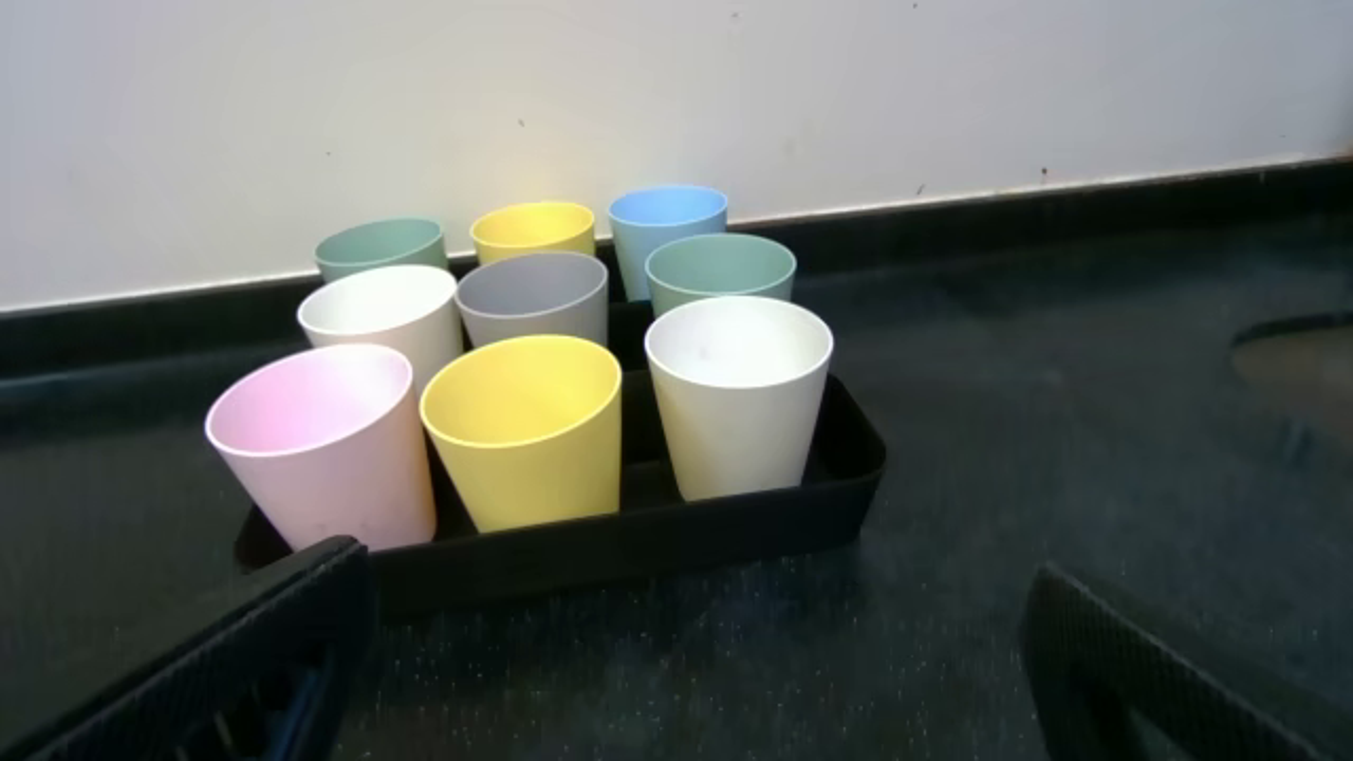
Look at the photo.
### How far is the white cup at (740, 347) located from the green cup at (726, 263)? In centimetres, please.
Roughly 8 centimetres in a straight line.

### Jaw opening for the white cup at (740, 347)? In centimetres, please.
Around 6 centimetres across.

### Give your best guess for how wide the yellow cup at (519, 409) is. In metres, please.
About 0.06 metres.

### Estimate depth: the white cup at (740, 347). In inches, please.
About 12 inches from the camera.

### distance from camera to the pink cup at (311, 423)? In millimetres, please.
282 millimetres from the camera.

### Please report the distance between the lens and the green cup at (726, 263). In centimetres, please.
Approximately 37 centimetres.

